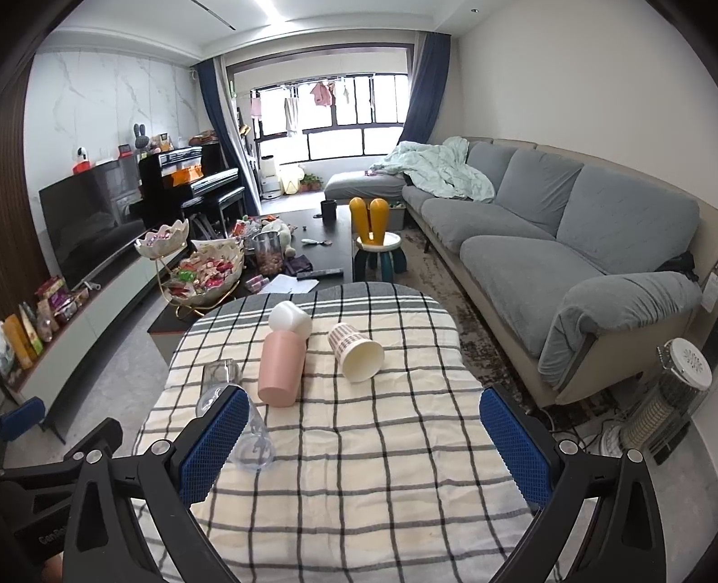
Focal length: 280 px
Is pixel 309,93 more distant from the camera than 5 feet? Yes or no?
yes
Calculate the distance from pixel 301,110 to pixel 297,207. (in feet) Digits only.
6.0
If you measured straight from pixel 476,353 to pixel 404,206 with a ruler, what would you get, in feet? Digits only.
5.5
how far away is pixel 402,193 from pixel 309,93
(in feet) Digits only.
8.7
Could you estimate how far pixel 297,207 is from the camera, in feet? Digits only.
11.7
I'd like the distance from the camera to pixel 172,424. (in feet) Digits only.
1.1
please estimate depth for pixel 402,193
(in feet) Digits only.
7.8
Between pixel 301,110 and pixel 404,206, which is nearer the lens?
pixel 404,206
